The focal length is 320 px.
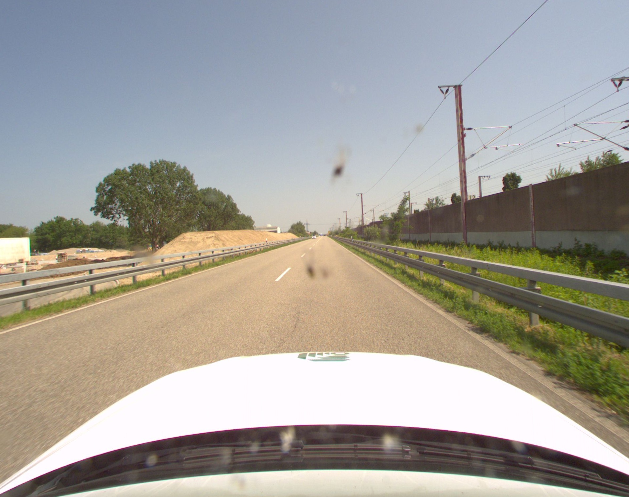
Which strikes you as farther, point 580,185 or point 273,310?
point 580,185

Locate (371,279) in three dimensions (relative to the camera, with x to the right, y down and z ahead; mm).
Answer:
(1890, 1016, 10552)

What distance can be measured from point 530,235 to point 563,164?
52.1 meters

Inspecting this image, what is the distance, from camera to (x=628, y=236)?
1033 centimetres

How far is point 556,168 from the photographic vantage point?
53.6 m

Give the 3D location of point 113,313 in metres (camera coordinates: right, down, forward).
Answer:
(-4.19, 1.33, 6.75)

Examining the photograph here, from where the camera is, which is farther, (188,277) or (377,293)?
(188,277)

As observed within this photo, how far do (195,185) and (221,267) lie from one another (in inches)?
1134

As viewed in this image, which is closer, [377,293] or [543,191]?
[377,293]

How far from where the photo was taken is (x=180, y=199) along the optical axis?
43.5m

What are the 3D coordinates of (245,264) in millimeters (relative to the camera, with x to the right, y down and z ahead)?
(-3780, 844, 17485)

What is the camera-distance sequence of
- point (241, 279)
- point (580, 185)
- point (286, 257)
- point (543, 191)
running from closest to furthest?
point (241, 279)
point (580, 185)
point (543, 191)
point (286, 257)

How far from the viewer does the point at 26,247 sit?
3820 centimetres

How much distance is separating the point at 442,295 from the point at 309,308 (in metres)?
3.07

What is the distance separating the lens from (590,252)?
1180 centimetres

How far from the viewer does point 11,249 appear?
36154 millimetres

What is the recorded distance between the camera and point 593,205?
11.6m

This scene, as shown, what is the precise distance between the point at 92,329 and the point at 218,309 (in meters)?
2.14

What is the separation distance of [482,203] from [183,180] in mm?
33003

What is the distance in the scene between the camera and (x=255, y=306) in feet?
22.5

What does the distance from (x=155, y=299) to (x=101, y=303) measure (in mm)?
1201

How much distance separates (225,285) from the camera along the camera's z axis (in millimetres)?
10132

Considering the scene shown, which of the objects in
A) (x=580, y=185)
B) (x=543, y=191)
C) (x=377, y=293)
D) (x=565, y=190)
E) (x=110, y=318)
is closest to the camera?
(x=110, y=318)
